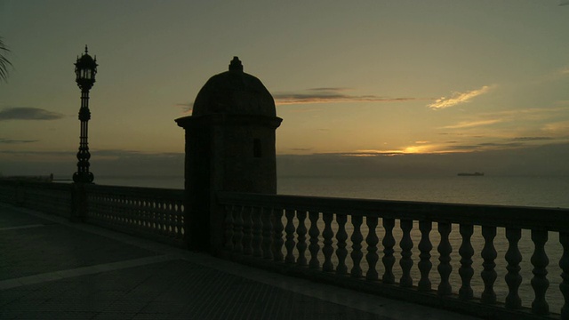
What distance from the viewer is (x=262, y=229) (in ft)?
25.7

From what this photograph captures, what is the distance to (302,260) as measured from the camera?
23.4ft

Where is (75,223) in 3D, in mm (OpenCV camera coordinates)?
(-6376, 1936, 14727)

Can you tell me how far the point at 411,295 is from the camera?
5637mm

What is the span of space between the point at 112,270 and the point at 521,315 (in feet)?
18.9

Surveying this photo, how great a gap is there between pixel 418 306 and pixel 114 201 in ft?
32.0

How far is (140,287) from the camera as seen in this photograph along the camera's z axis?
647cm

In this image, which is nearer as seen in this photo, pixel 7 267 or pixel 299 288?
pixel 299 288

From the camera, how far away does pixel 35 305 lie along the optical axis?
223 inches

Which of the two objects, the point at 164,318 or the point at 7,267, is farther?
the point at 7,267

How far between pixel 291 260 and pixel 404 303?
2.11 metres

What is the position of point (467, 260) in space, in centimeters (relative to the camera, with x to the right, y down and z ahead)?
(198, 108, 523)

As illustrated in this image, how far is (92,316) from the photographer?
5.26 metres

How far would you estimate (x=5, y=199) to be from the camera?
82.8ft

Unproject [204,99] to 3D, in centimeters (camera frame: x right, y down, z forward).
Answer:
(-160, -121, 963)

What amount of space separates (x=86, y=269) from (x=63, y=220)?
905cm

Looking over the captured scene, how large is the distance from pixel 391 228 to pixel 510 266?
4.77ft

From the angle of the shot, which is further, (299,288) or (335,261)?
(335,261)

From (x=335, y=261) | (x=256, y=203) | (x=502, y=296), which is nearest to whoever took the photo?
(x=256, y=203)

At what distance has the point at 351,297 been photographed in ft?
19.4

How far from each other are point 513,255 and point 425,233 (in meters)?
0.99

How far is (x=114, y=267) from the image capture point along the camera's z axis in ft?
25.7

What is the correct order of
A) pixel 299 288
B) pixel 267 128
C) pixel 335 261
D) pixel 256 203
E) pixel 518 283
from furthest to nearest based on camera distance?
1. pixel 335 261
2. pixel 267 128
3. pixel 256 203
4. pixel 299 288
5. pixel 518 283
